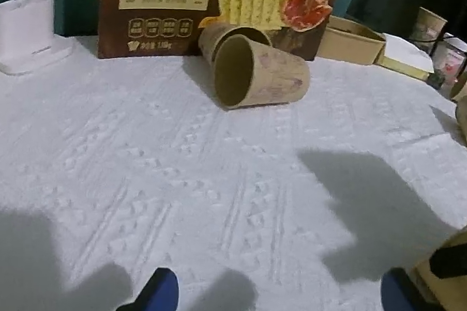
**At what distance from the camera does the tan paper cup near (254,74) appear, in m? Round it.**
0.27m.

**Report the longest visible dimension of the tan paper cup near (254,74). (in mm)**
Roughly 101mm at its longest.

